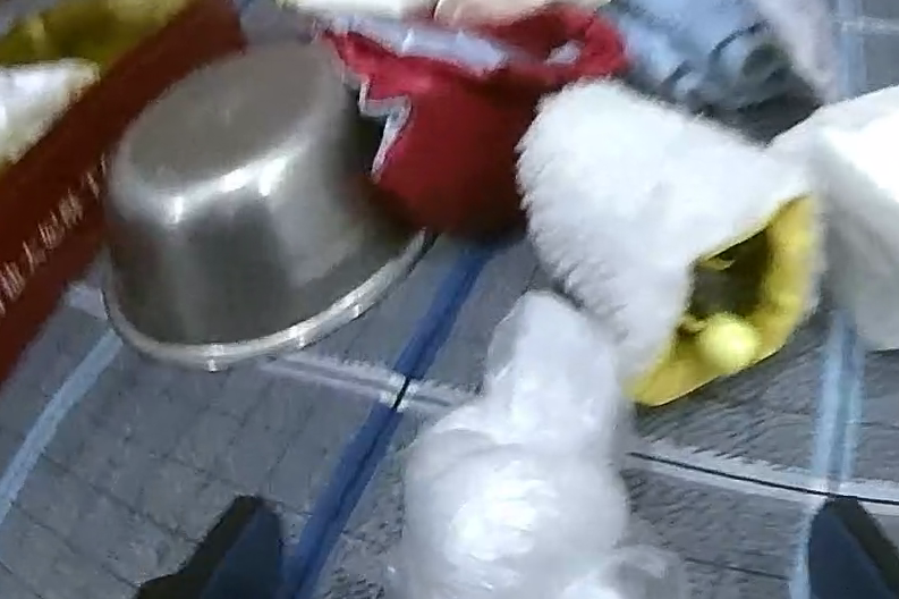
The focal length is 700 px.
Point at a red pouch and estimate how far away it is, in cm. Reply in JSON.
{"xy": [457, 94], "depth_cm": 17.6}
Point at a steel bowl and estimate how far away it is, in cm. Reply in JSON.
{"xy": [249, 233], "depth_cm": 17.3}
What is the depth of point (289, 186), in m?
0.175
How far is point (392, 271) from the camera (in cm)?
19.6
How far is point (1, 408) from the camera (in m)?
0.176
